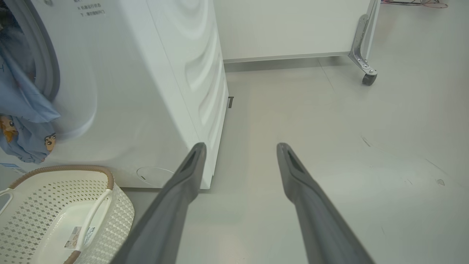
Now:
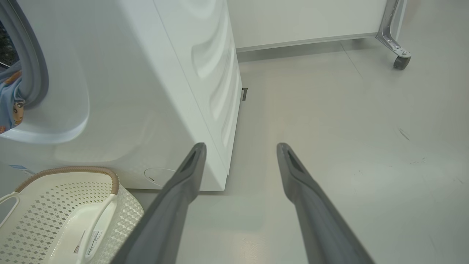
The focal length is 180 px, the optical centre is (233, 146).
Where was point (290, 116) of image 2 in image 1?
[271, 124]
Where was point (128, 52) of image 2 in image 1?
[136, 70]
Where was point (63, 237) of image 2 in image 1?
[53, 234]
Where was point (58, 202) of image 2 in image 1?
[49, 200]
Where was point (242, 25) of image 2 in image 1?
[230, 39]
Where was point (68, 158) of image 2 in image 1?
[65, 157]
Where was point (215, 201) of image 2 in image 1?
[201, 198]
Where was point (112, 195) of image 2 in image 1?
[108, 190]
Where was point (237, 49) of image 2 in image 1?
[225, 60]
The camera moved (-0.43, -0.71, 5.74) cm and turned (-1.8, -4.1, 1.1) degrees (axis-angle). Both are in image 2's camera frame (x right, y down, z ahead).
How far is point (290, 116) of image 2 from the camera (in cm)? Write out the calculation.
Same point in image 1: (271, 124)
Lens distortion: small
Without the rotation = (271, 124) rotated by (1.8, 4.1, -1.1) degrees = (284, 117)
Parallax in x = 284 - 290 = -6 px, too small to triangulate
Depth ≈ 62.6 cm
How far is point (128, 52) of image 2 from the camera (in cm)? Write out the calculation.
Same point in image 1: (136, 70)
Lens distortion: small
Without the rotation = (136, 70) rotated by (1.8, 4.1, -1.1) degrees = (149, 68)
Parallax in x = 149 - 128 = 21 px
Pixels from centre = 149 - 233 = -84 px
Depth = (focal length * move right - pixels from centre * move ahead) / parallax = (180 * (-0.43) - (-84) * 5.74) / 21 = (-77.4 - (-482.16)) / 21 = 404.76 / 21 = 19.3 cm
